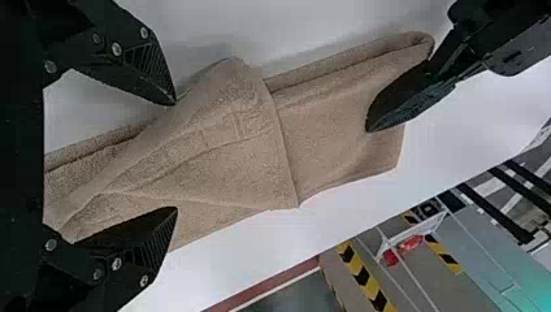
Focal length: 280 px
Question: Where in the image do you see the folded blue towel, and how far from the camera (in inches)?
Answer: Not found

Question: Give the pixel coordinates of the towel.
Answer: <226, 150>

